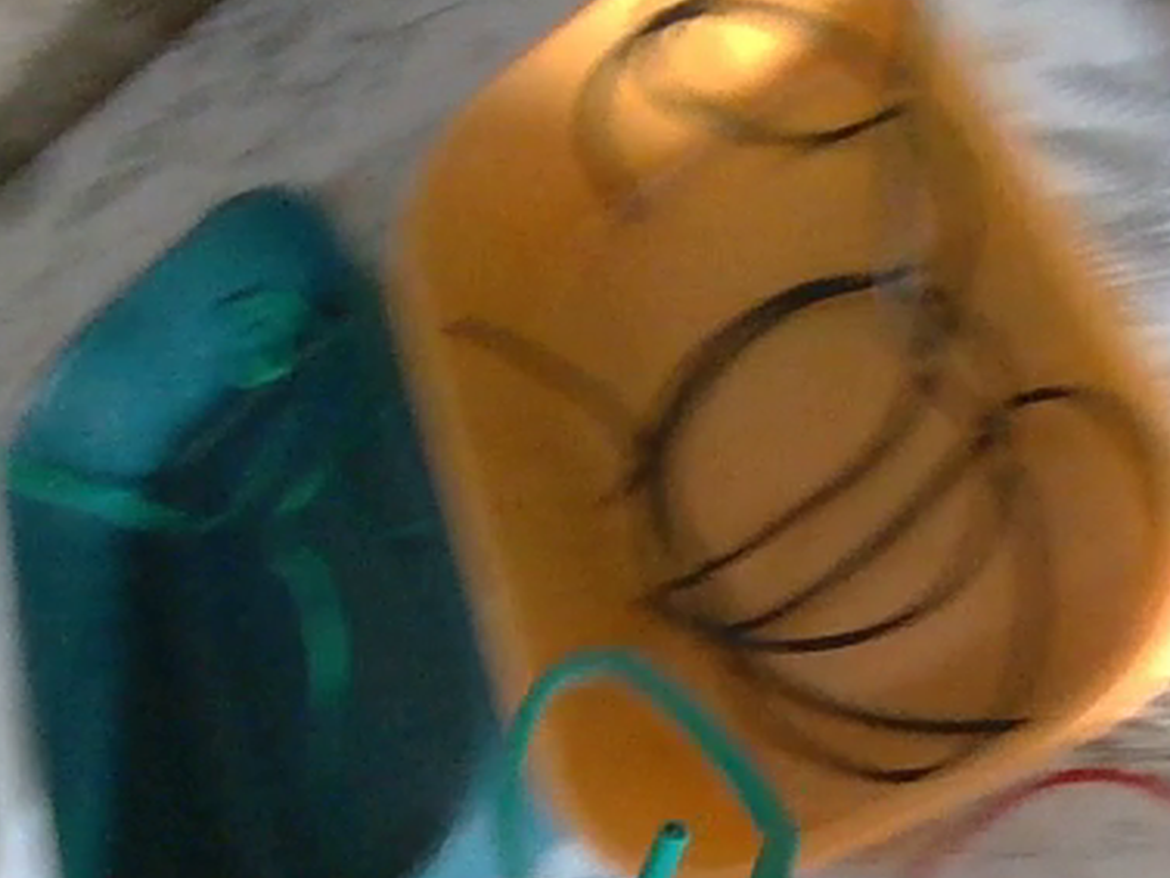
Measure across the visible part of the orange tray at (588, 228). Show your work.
True span: about 16.8 cm
Edge pixels: (466, 580), (1073, 229)
Span in the image = sqrt((1073 - 466)^2 + (580 - 229)^2) = 701 px
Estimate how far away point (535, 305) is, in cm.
38.6
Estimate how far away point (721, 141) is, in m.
0.380
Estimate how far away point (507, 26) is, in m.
0.452
